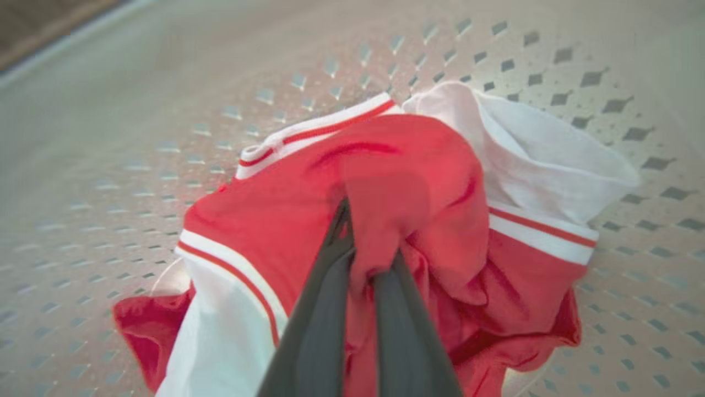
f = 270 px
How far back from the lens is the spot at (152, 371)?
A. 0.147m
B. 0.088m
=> A
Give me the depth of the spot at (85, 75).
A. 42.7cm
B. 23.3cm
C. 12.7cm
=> C
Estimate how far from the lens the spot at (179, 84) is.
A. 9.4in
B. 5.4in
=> B
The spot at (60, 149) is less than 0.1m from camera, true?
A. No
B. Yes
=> A
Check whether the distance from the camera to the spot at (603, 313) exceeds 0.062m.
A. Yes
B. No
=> A
